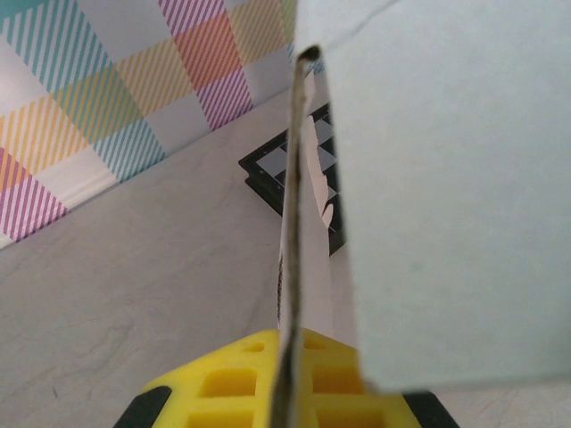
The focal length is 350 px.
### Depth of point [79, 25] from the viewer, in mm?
Approx. 414 millimeters

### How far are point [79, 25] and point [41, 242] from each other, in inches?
Approx. 12.2 inches

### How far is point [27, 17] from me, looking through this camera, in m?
Approx. 0.385 meters

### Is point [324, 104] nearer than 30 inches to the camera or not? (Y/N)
Y

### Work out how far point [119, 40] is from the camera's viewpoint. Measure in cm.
Approx. 44.7 centimeters

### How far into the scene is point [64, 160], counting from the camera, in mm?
Approx. 502 millimeters

